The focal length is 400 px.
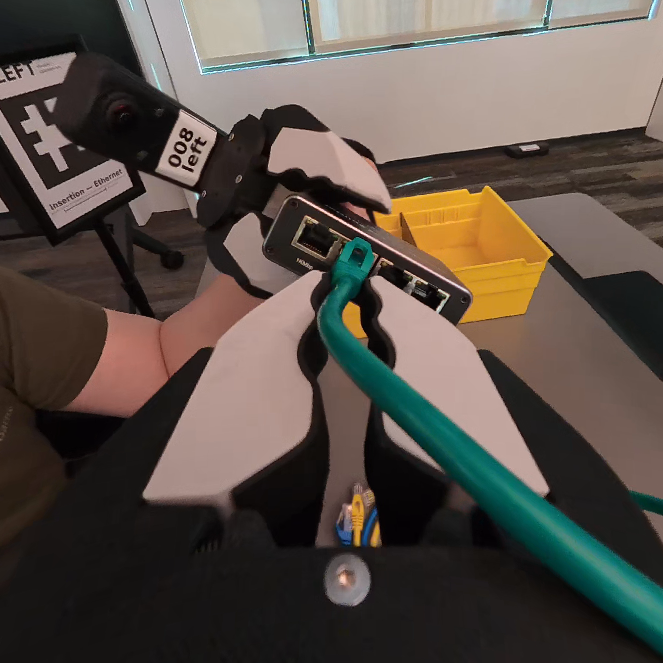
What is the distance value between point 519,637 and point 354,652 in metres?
0.019

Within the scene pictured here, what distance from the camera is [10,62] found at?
0.643 m

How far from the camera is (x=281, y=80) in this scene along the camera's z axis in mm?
2456

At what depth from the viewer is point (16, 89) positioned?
2.173 ft

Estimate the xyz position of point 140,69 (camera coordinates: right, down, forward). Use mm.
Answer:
(-570, -803, 1186)

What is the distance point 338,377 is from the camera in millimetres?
499

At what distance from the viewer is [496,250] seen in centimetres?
59.4

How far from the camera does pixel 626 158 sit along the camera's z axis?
2537mm

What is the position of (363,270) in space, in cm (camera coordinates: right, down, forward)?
(1.2, -2.2, 13.4)

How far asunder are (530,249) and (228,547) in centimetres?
53.5

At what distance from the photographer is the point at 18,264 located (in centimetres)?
240.2

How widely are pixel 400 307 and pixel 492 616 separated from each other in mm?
73

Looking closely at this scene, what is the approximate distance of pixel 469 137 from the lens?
275.9 centimetres

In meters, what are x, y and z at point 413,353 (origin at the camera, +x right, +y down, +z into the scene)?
(0.020, 0.004, 0.093)

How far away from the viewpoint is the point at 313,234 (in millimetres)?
150
